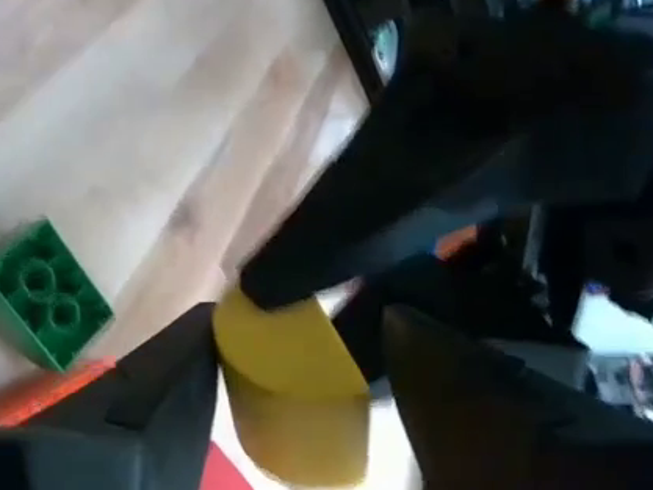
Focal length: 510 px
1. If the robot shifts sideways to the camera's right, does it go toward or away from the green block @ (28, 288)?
away from
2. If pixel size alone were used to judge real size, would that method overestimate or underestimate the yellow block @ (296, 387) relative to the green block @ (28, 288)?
overestimate
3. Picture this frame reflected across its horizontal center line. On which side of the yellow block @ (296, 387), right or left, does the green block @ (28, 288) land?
left
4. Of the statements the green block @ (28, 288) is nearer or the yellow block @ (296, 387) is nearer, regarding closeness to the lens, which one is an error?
the green block is nearer
